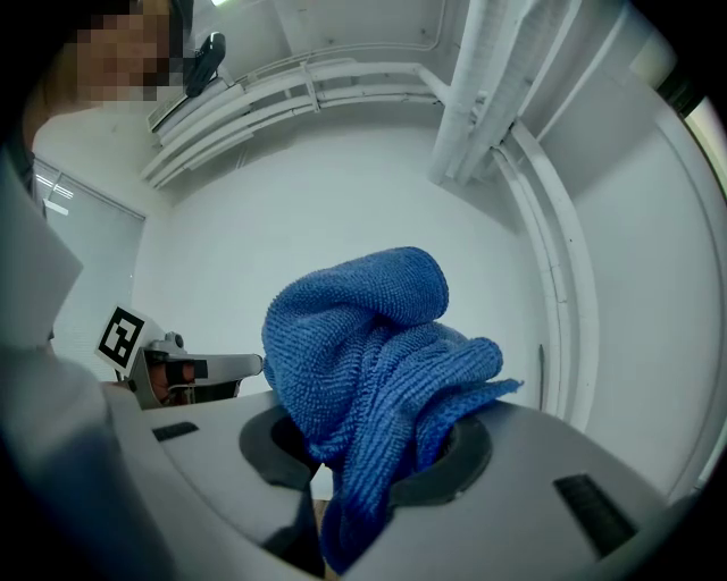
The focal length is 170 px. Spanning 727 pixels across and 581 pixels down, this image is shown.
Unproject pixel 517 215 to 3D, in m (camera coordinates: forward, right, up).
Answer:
(0.880, 1.025, 0.499)

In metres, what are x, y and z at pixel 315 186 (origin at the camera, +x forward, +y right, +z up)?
(1.082, -0.351, 0.721)

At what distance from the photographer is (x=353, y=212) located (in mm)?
1024

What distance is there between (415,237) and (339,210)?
0.506 m

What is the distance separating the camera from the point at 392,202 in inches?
40.21

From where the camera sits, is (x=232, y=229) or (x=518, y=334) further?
(x=232, y=229)

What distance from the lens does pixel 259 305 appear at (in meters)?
0.958

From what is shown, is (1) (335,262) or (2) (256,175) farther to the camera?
(2) (256,175)

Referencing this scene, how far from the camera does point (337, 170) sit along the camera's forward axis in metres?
1.094

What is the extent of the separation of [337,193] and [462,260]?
90.4 cm

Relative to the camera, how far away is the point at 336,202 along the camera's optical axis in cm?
104.5

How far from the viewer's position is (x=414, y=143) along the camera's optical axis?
110.9 centimetres

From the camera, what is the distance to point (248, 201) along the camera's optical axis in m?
1.110

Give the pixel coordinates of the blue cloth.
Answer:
[364,342]

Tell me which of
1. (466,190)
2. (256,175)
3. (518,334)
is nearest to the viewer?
(518,334)

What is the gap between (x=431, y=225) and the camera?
3.219 feet

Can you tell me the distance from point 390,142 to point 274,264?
128.4cm

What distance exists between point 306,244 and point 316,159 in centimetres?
75.2
